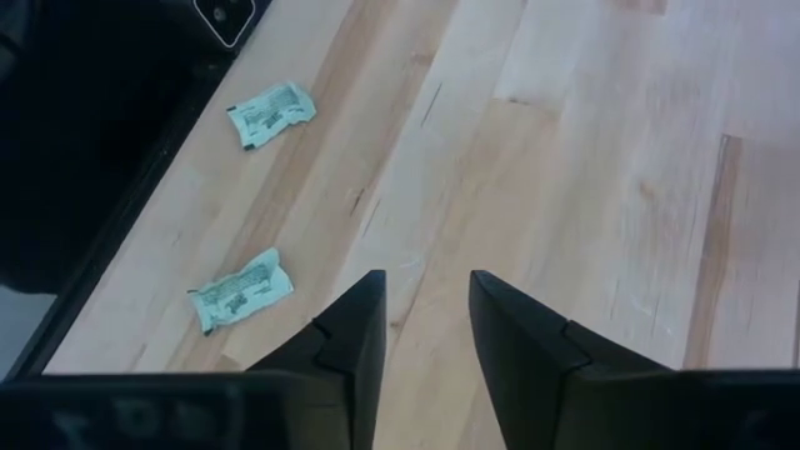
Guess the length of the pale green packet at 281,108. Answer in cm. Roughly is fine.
5
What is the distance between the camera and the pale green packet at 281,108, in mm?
268
